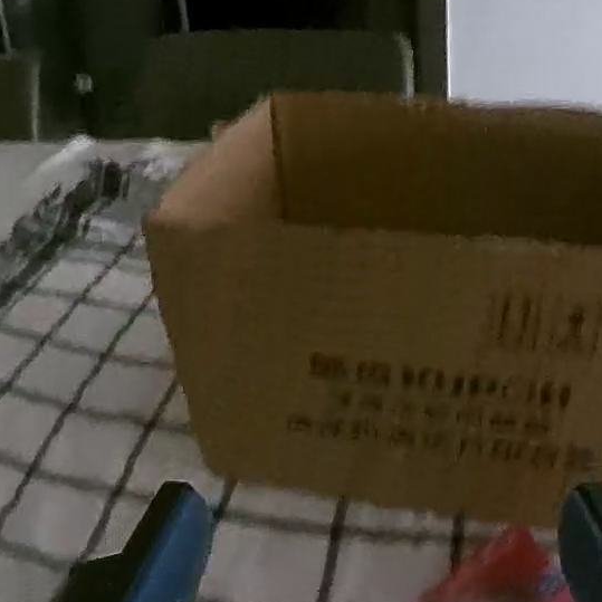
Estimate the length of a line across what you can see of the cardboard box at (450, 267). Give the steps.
Actual size ≈ 20.0 cm
Edge pixels: (428, 508), (466, 105)
Size in pixels = √((466 − 428)² + (508 − 105)²) = 405 px
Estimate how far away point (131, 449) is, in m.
0.357
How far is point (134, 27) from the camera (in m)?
1.637
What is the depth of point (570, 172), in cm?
34.6
